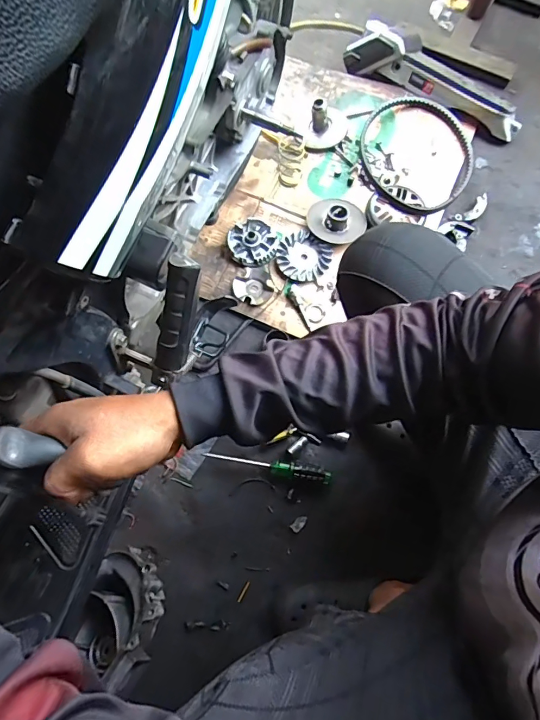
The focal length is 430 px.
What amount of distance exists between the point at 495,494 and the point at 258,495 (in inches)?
15.83

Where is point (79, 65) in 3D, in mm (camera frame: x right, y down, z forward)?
(-98, -151, 223)

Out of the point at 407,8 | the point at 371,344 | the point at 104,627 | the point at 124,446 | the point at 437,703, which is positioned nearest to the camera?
the point at 124,446

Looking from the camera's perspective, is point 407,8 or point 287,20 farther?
point 407,8

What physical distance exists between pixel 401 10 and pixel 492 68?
0.302 m

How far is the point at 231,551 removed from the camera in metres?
0.734

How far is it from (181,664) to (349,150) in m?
1.008

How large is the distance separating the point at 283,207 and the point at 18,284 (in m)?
0.708

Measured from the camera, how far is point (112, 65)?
0.738 ft

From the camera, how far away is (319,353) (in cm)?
34.8

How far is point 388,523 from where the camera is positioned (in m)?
0.727

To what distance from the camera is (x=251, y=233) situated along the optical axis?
862 mm

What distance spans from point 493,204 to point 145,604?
37.87 inches

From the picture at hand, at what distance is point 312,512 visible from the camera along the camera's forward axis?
0.749m

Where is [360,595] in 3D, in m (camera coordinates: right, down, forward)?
(0.144, 0.374, 0.691)

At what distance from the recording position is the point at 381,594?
0.623 m

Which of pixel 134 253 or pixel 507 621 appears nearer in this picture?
pixel 507 621

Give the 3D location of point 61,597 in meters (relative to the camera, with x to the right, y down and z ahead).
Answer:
(-0.228, 0.259, 0.474)

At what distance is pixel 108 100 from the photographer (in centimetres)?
23.1

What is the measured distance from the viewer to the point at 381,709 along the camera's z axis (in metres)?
0.367

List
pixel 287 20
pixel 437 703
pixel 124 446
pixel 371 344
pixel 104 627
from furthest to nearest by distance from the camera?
pixel 287 20, pixel 104 627, pixel 437 703, pixel 371 344, pixel 124 446

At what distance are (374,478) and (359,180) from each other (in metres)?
0.602
